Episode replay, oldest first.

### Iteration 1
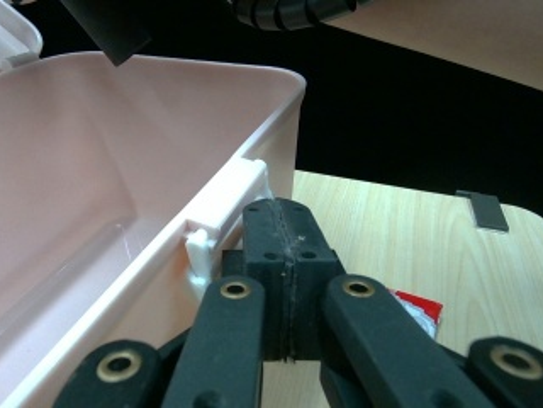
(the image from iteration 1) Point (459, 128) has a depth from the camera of 26.7 inches.

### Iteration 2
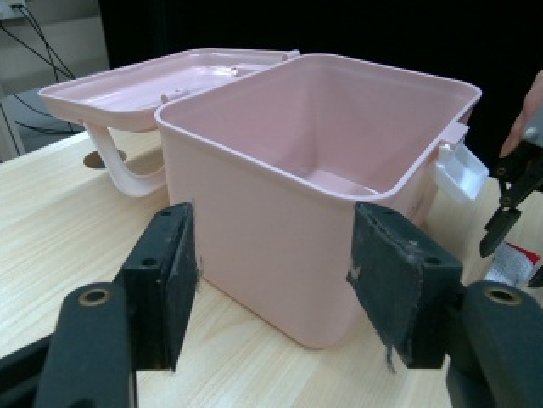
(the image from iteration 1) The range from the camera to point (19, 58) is 7.6 inches.

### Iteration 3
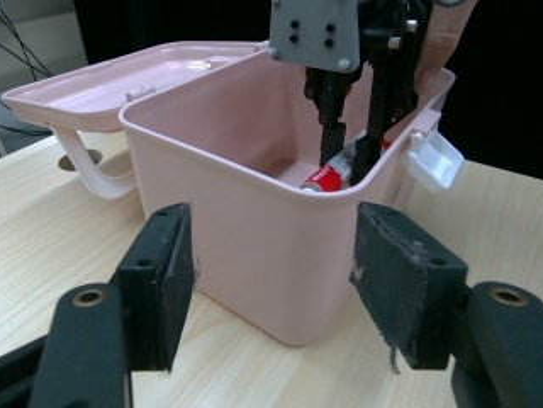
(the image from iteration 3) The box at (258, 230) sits 7.4 inches from the camera.
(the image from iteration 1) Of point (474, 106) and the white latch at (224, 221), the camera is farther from point (474, 106).

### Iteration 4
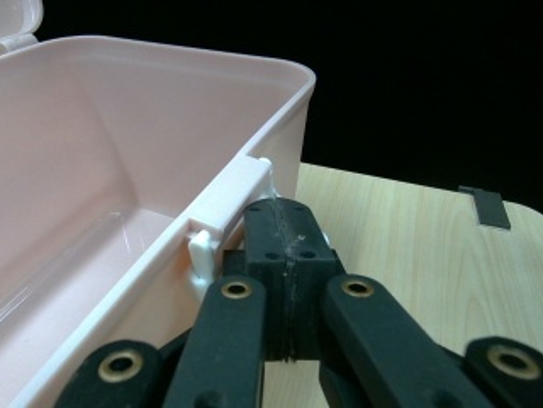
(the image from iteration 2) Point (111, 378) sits 1.9 inches from the camera.
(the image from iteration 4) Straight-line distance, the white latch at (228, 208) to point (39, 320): 7.2 inches.
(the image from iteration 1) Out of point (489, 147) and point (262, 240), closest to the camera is point (262, 240).
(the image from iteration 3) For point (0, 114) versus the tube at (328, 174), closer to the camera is the tube at (328, 174).
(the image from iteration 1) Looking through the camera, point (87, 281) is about 9.1 inches away.
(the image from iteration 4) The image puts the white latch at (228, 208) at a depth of 3.2 inches.
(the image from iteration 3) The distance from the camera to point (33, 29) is 52.1 inches.
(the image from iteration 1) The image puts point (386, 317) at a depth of 2.4 inches.
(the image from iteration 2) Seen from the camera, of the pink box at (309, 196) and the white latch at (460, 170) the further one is the white latch.
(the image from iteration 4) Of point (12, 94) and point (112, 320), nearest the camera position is point (112, 320).
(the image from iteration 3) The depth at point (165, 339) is 3.0 inches.
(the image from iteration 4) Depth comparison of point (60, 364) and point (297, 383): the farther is point (297, 383).
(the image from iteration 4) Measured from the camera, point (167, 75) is 8.2 inches away.
